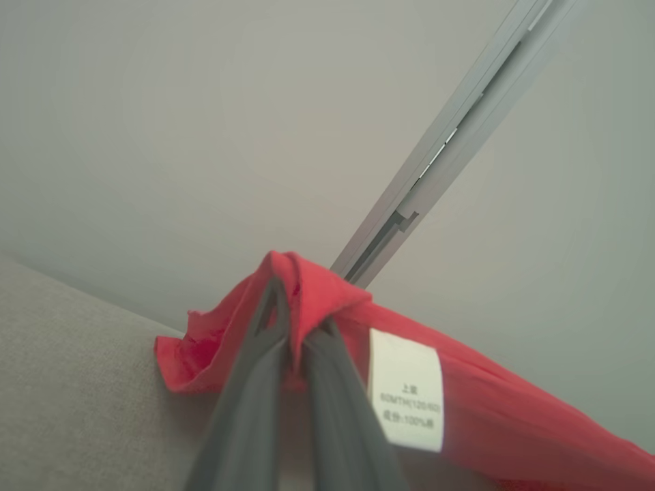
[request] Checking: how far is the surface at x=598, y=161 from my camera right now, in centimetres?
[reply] roughly 47.7cm
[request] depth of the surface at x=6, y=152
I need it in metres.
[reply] roughly 0.423m
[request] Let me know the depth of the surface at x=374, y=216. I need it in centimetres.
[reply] roughly 49.5cm
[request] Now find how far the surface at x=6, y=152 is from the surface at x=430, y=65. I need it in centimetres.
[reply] roughly 57.3cm
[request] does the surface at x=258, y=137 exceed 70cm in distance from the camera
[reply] no
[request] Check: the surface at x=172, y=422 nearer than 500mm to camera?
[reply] yes
